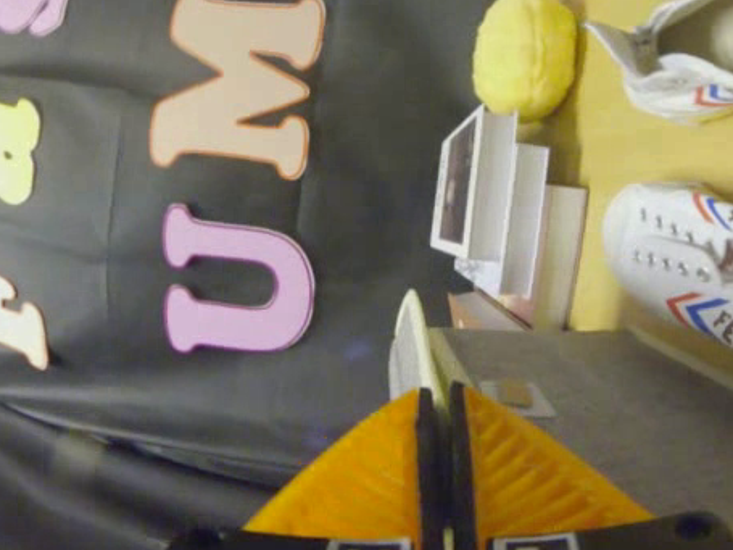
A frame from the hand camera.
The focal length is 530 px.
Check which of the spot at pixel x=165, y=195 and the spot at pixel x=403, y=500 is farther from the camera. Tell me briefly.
Probably the spot at pixel x=165, y=195.
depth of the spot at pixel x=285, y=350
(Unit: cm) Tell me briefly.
104.6 cm or so.
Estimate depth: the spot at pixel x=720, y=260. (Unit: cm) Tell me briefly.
Depth: 20.9 cm.
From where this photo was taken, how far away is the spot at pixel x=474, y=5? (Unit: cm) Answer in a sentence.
It's roughly 80.4 cm from the lens.
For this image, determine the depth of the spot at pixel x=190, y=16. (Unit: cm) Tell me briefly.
Roughly 86.0 cm from the viewpoint.
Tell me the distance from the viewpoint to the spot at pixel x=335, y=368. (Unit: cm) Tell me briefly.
Estimated at 104.7 cm.
